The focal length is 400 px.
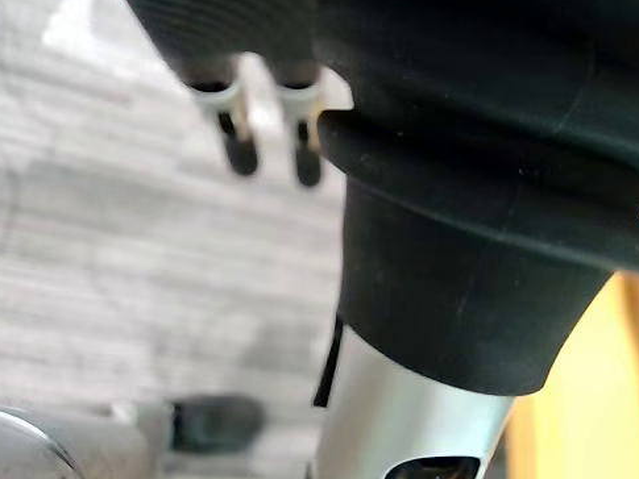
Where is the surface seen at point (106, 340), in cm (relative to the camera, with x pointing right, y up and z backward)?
(-25.8, -12.2, -47.5)

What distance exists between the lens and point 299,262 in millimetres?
590

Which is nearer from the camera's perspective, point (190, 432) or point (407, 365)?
point (407, 365)

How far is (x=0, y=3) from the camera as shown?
0.61 metres

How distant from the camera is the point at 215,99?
14.4cm

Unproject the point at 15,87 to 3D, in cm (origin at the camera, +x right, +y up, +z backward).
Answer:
(-42.2, 21.0, -56.4)

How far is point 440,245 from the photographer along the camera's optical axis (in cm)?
6.0

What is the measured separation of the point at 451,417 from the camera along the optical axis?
7.0 cm

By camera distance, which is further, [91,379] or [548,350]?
[91,379]

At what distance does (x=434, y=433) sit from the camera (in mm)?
72

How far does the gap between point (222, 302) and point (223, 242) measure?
87 millimetres

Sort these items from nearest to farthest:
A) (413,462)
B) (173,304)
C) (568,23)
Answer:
(568,23) → (413,462) → (173,304)

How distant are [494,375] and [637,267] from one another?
27 millimetres

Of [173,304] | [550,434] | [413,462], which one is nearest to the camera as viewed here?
[413,462]

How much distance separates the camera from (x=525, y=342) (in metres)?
0.07

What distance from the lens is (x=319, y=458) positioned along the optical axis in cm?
8.9

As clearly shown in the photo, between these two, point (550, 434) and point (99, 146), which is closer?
point (550, 434)

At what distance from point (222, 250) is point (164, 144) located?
18.8 centimetres

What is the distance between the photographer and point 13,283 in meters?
0.47

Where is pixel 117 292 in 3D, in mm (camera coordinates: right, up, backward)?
(-254, -68, -500)

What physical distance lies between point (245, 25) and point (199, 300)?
0.48 meters

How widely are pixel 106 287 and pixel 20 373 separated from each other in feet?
0.41

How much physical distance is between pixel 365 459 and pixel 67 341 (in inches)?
19.53
